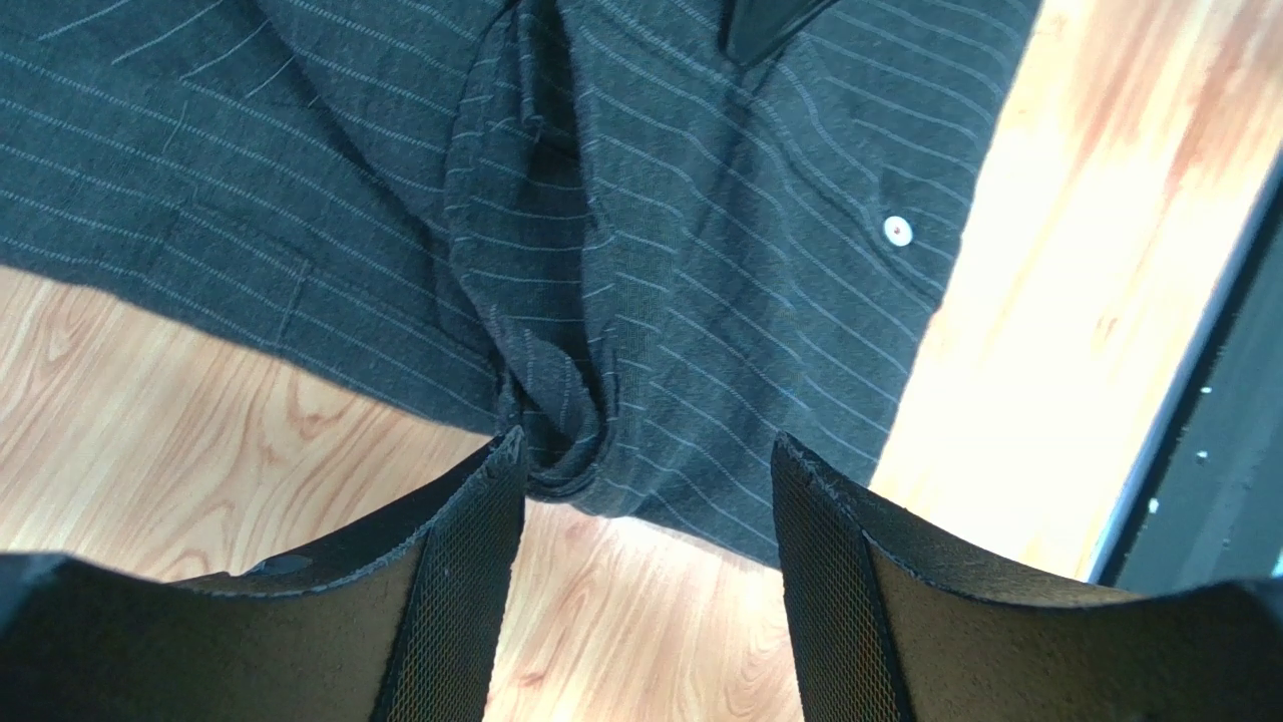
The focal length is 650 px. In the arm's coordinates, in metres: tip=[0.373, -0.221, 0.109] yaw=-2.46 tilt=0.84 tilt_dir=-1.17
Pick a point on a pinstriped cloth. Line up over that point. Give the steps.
Pinstriped cloth: pixel (478, 199)
Spot straight below the gripper: (598, 416)
Offset right in the image ≈ -0.035 m
Offset up in the image ≈ 0.067 m
Image right, in the arm's axes = (cos(yaw), sin(yaw)) = (cos(-2.46), sin(-2.46)) = (-0.777, -0.630)
Image up, in the arm's axes = (-sin(yaw), cos(yaw)) = (0.630, -0.777)
Move = offset right * image right + offset up * image up = -0.035 * (-0.777, -0.630) + 0.067 * (0.630, -0.777) = (0.069, -0.030) m
New position = tip + move = (0.373, -0.221) + (0.069, -0.030) = (0.442, -0.251) m
Distance to move = sqrt(0.069^2 + (-0.030)^2) = 0.075 m
Lined up before moving (within 0.02 m)? 0.075 >= 0.02, so no
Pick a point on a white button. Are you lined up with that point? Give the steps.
White button: pixel (897, 229)
Spot straight below the gripper: (598, 416)
Offset right in the image ≈ 0.114 m
Offset up in the image ≈ 0.064 m
Image right, in the arm's axes = (cos(yaw), sin(yaw)) = (cos(-2.46), sin(-2.46)) = (-0.777, -0.630)
Image up, in the arm's axes = (-sin(yaw), cos(yaw)) = (0.630, -0.777)
Move = offset right * image right + offset up * image up = 0.114 * (-0.777, -0.630) + 0.064 * (0.630, -0.777) = (-0.048, -0.122) m
New position = tip + move = (0.373, -0.221) + (-0.048, -0.122) = (0.325, -0.343) m
Distance to move = sqrt((-0.048)^2 + (-0.122)^2) = 0.131 m
Lined up (within 0.02 m)? 0.131 >= 0.02, so no
